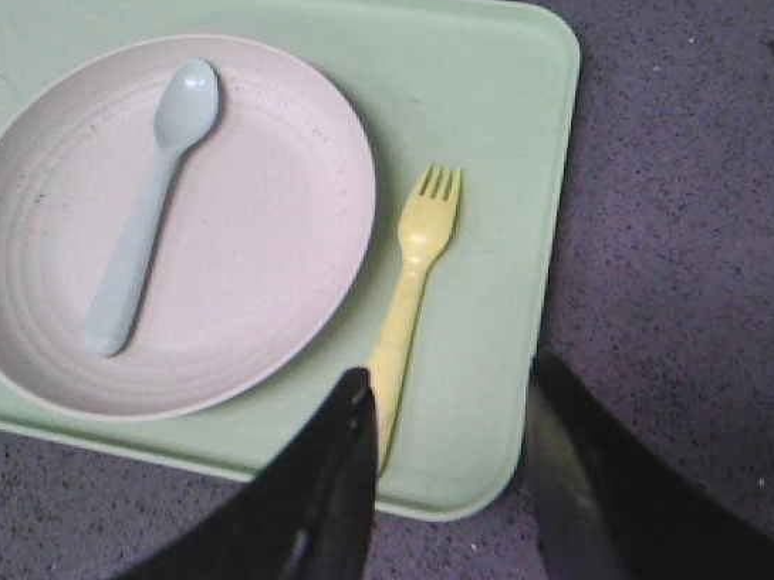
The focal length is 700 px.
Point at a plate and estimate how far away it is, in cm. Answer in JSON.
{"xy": [267, 225], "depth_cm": 35.0}
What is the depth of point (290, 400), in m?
0.315
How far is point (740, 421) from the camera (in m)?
0.302
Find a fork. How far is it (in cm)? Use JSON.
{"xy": [428, 213], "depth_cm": 34.2}
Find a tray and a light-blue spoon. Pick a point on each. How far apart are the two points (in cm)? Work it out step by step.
Tray: pixel (453, 81), depth ~ 37.9 cm
Light-blue spoon: pixel (188, 107), depth ~ 37.3 cm
Difference across the image ~ 14.2 cm
Depth difference = 37.9 - 37.3 = 0.6 cm
Distance = sqrt(difference across the image**2 + depth difference**2) = sqrt(14.2**2 + 0.6**2) = 14.2 cm
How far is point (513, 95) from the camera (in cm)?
37.2
